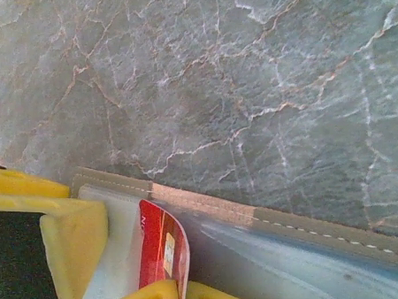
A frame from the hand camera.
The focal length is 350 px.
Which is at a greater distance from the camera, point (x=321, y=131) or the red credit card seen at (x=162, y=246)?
the red credit card seen at (x=162, y=246)

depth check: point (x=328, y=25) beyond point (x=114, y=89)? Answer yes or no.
no

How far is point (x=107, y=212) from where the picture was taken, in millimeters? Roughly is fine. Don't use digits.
one hundred thirty-seven millimetres

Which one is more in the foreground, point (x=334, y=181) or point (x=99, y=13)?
point (x=334, y=181)

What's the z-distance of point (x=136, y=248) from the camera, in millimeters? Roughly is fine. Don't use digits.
one hundred twenty-two millimetres

